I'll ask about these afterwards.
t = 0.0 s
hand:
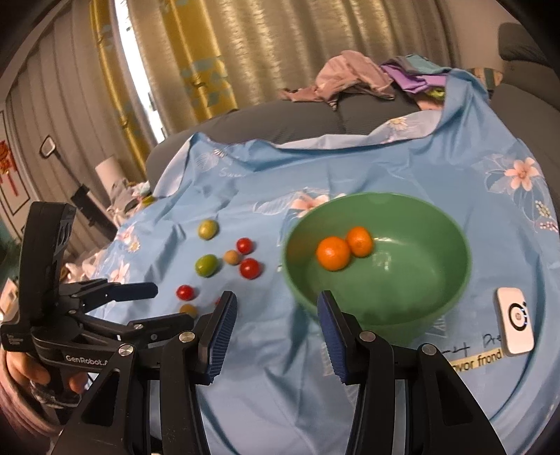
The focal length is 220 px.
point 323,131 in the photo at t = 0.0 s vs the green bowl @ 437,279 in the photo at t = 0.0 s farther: point 323,131 in the photo at t = 0.0 s
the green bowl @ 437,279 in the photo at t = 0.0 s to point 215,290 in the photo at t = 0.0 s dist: 30.9 centimeters
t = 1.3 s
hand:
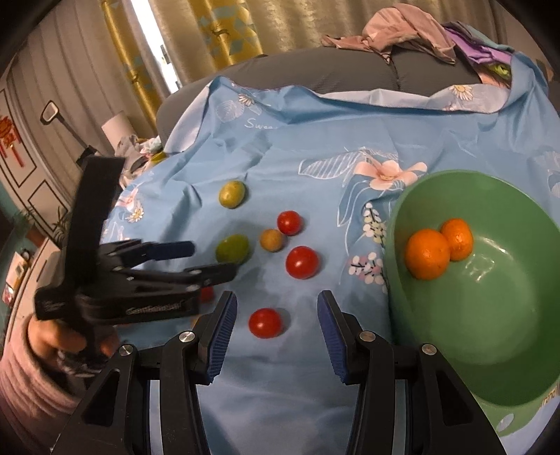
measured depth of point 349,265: 18.6 centimeters
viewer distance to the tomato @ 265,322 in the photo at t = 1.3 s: 16.7 centimeters
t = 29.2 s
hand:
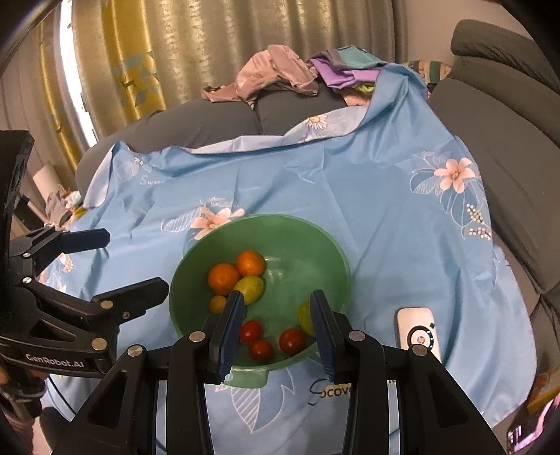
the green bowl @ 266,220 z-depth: 29.6 centimeters
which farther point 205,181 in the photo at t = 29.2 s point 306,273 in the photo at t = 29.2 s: point 205,181 in the photo at t = 29.2 s
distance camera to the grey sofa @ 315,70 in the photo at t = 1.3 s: 41.5 centimeters
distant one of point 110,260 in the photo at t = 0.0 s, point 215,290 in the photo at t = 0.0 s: point 110,260 in the photo at t = 0.0 s
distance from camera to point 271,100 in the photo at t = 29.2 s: 55.0 centimeters
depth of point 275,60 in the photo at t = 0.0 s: 78.2 centimeters
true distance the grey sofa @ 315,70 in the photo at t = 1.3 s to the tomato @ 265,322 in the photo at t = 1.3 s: 56.3 centimeters
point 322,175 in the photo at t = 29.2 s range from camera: 48.4 centimeters
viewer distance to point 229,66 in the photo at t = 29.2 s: 74.4 centimeters
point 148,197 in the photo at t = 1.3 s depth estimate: 39.6 centimeters
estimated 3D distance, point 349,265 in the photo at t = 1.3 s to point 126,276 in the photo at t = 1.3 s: 18.0 centimeters
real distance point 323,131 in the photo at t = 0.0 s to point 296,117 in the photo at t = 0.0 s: 9.4 centimeters
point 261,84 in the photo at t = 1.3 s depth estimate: 44.7 centimeters
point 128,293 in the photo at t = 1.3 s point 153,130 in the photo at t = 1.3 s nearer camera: point 128,293 in the photo at t = 1.3 s
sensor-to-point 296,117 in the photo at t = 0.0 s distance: 59.2 centimeters
